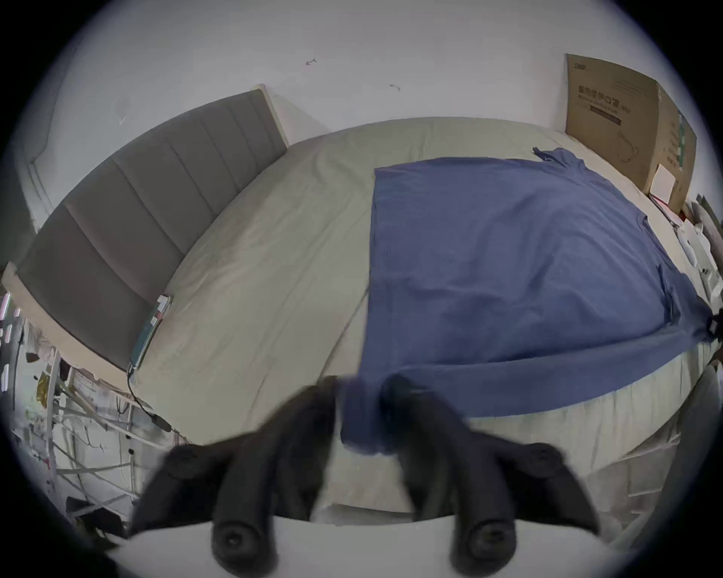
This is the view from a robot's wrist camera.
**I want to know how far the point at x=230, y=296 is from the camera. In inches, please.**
10.7 inches.

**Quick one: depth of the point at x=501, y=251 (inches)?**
8.2 inches.

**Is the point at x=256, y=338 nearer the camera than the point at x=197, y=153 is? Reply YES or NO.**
YES.

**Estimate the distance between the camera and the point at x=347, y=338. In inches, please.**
7.7 inches.

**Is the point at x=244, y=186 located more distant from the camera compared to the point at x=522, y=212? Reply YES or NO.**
YES.

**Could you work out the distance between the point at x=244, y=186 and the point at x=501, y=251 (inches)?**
30.3 inches.

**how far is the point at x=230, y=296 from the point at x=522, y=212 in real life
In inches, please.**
17.3 inches.

